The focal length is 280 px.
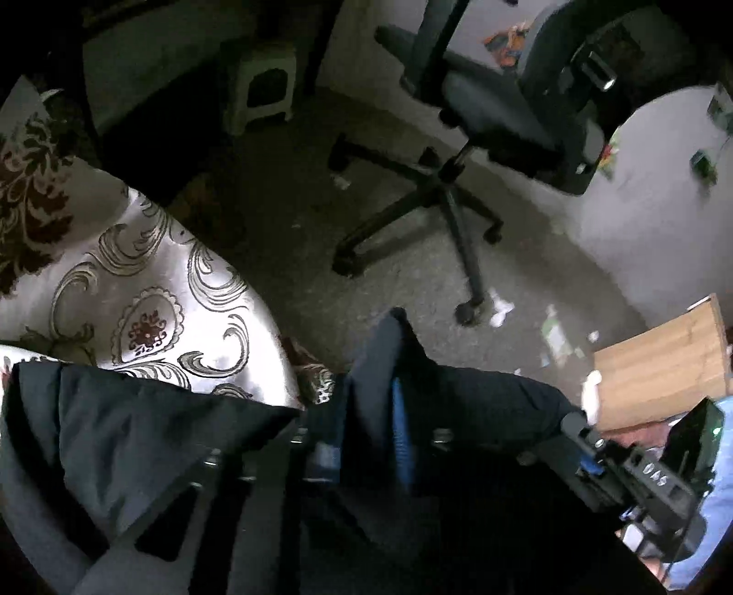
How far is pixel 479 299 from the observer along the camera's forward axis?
766mm

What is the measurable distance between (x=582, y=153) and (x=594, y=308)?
1256mm

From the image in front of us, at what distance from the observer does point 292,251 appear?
0.695m

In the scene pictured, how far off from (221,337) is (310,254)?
550mm

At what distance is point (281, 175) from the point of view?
768mm

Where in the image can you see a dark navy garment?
(138, 435)

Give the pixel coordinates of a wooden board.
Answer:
(664,362)

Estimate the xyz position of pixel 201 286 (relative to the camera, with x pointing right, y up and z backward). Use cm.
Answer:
(-13.2, 1.7, -19.6)

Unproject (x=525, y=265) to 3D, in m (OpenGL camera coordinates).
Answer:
(0.658, 0.177, -1.031)

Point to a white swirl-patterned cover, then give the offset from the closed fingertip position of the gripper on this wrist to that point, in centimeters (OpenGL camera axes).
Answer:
(161, 298), offset (-15.6, 4.2, -4.1)

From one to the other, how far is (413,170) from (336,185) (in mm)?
248

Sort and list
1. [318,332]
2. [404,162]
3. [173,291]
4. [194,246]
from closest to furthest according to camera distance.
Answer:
[173,291]
[194,246]
[318,332]
[404,162]

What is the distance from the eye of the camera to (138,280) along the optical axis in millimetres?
158

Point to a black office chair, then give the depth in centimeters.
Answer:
(458, 160), 66.0 centimeters

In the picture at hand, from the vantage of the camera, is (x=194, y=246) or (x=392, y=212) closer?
(x=194, y=246)

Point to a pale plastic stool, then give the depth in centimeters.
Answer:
[266,87], 67.0 centimeters

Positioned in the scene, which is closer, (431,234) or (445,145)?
(431,234)

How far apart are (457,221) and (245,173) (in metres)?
0.643

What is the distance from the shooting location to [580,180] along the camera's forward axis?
395 mm

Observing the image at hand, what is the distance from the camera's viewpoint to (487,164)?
1210mm

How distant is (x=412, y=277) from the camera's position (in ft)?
2.621

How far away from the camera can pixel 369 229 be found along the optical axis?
2.252ft
